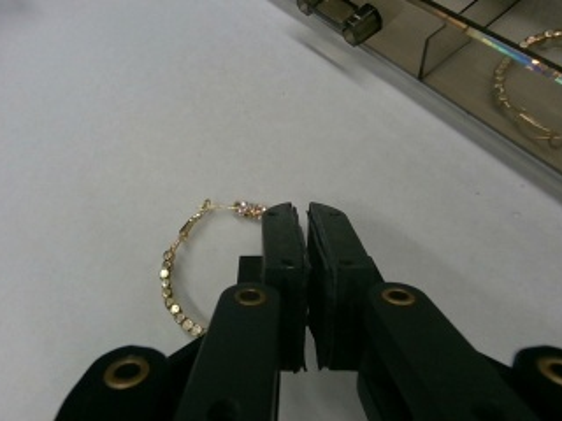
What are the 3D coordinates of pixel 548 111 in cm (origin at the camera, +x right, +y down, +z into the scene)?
(8.2, -3.1, 12.0)

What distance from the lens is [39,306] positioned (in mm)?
120

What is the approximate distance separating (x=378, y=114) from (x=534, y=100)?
4.8cm

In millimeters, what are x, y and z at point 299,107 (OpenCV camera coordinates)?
(7, -37, 139)

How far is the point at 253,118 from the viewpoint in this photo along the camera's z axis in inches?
5.54

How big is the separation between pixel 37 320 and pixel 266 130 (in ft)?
0.322

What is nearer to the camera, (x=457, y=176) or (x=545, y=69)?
(x=545, y=69)

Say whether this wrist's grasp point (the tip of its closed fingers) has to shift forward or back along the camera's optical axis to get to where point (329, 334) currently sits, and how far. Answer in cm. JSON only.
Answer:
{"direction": "back", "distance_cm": 3.9}

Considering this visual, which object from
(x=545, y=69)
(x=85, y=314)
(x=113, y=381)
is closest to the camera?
(x=113, y=381)

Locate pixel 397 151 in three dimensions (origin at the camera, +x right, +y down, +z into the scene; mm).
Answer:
(38, -19, 125)

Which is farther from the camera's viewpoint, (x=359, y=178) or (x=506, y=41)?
(x=359, y=178)

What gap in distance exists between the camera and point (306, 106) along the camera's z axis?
0.139 m

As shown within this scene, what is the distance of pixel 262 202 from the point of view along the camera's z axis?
0.124m

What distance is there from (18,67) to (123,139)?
8.4 cm

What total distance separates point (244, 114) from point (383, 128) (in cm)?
5.0

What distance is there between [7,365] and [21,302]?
0.019 metres

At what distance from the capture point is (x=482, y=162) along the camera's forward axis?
119 mm

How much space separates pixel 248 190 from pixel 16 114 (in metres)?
0.118

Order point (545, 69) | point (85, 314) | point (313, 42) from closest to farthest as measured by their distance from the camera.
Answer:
point (545, 69) → point (85, 314) → point (313, 42)

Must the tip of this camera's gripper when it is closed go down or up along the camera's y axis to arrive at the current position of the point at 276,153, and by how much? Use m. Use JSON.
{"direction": "up", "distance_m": 0.026}

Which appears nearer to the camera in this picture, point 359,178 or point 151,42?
point 359,178

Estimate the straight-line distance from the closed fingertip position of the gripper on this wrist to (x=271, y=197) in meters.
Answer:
0.018

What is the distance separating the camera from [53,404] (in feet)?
0.346

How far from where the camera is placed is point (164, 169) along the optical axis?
0.137 metres

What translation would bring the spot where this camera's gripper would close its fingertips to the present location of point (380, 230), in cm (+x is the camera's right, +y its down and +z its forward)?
(2.5, 0.0, 0.1)

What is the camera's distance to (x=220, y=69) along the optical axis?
15.5cm

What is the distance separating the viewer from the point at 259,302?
67 millimetres
